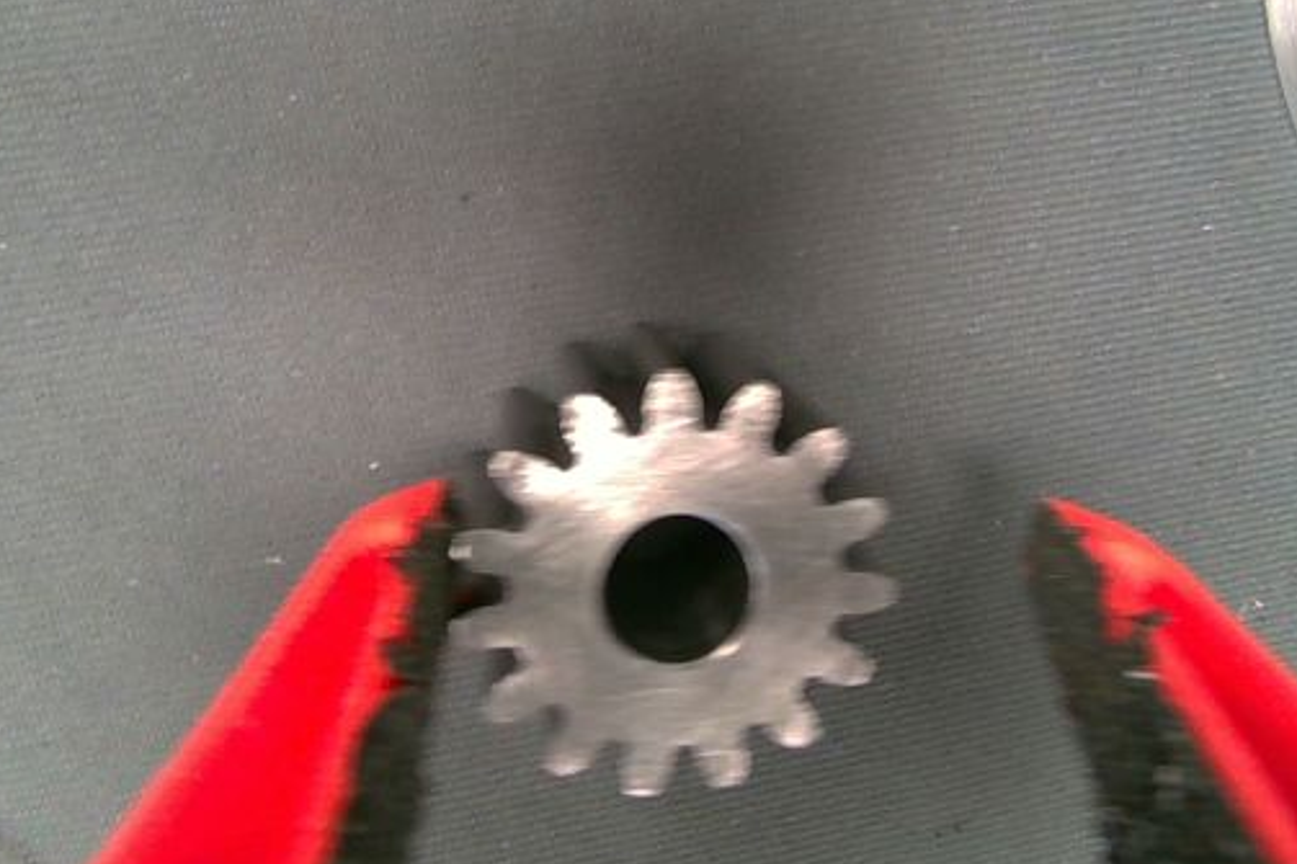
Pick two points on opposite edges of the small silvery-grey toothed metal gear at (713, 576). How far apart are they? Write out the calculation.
Physical span ≈ 3.6 cm
Opposite edges: (493, 604), (841, 561)
Span in pixels = sqrt((841 - 493)^2 + (604 - 561)^2) = 351 px
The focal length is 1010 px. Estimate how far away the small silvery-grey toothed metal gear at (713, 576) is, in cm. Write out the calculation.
Depth = focal length * physical span / span in pixels = 1010 * 3.6 / 351 = 10.4 cm
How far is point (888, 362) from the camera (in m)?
0.118
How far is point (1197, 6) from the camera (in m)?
0.119
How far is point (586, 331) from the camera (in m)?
0.112
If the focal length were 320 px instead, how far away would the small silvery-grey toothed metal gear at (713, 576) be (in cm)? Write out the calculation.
Depth = focal length * physical span / span in pixels = 320 * 3.6 / 351 = 3.3 cm
